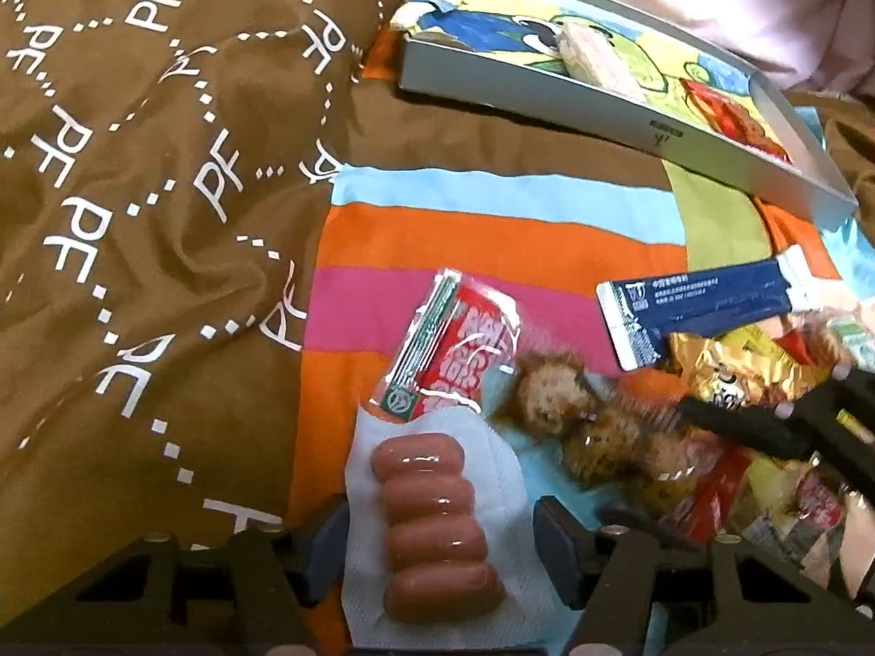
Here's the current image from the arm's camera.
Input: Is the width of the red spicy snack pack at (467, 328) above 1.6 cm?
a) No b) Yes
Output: b
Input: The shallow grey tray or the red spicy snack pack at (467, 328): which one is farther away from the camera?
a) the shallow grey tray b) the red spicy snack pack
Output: a
